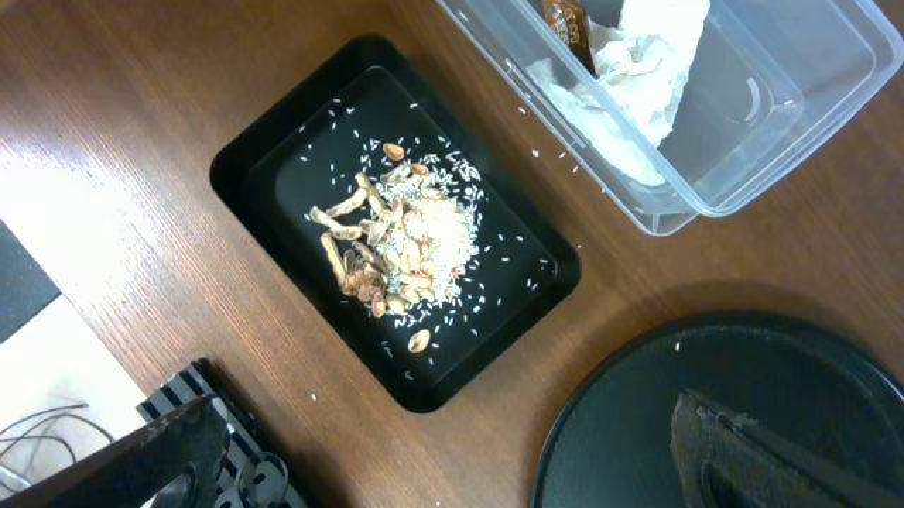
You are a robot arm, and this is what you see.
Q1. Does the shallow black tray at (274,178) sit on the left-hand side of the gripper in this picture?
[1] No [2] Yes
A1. [2] Yes

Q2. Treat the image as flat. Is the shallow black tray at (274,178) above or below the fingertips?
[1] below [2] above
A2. [2] above

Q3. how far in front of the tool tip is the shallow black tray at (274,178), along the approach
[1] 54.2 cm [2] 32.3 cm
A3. [2] 32.3 cm

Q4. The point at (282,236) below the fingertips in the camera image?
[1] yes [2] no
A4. [2] no

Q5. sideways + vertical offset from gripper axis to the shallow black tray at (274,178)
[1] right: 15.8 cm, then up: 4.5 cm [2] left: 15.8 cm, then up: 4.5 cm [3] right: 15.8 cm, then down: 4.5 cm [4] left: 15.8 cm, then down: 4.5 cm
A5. [4] left: 15.8 cm, then down: 4.5 cm

